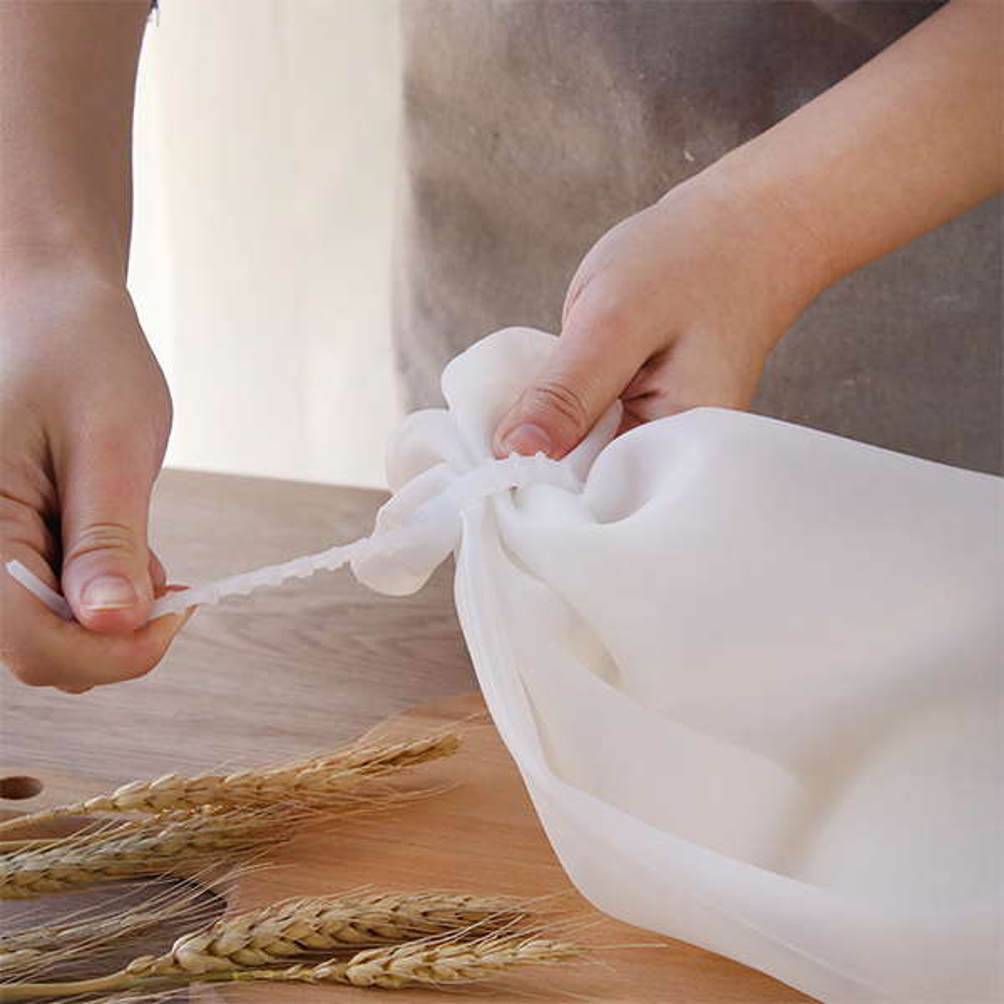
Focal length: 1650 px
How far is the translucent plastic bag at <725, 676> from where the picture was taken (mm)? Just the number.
522
